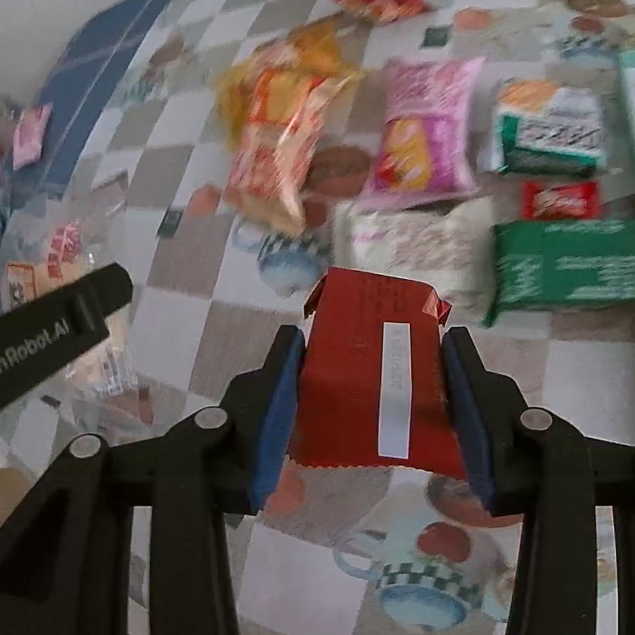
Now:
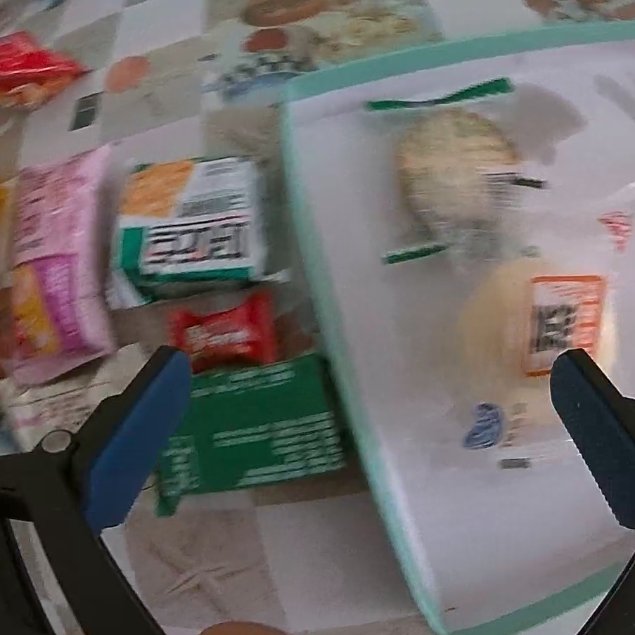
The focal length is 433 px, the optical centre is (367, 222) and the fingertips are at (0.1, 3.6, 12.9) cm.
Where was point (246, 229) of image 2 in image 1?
[597, 134]
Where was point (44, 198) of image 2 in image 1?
[431, 77]
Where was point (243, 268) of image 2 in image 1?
[595, 157]
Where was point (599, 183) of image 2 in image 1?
out of view
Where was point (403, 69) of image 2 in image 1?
out of view
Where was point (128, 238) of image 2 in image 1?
[506, 120]
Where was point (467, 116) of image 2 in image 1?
out of view
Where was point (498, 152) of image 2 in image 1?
out of view
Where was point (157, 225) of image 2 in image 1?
[530, 117]
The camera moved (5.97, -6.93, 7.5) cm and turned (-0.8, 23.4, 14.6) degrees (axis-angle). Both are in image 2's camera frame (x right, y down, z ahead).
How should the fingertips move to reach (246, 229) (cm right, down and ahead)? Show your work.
In image 1: (597, 134)
Lens distortion: too large to triangulate
Estimated depth ~ 15.2 cm
Right of the camera ~ -4.4 cm
Down from the camera ~ 0.3 cm
From the fingertips = (right, down, depth) - fingertips = (-4.4, 0.3, 15.2) - (0.1, 3.6, 12.9) = (-4.5, -3.3, 2.3) cm
If I closed now, would that point be between the fingertips? no
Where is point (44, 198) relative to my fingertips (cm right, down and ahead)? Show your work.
In image 1: (431, 77)
Lens distortion: too large to triangulate
Estimated depth ~ 15.0 cm
Right of the camera ~ -14.1 cm
Down from the camera ~ -1.0 cm
From the fingertips = (right, down, depth) - fingertips = (-14.1, -1.0, 15.0) - (0.1, 3.6, 12.9) = (-14.2, -4.6, 2.1) cm
If I closed now, would that point be between the fingertips? no
